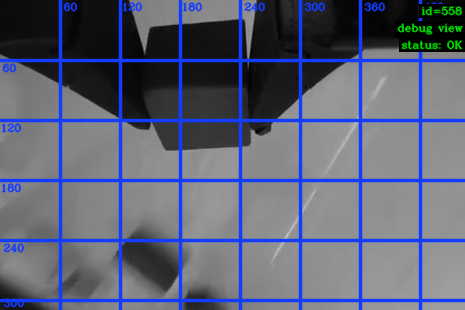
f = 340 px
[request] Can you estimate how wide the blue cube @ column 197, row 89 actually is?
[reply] ~28 millimeters
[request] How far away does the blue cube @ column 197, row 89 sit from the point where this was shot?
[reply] ~87 millimeters
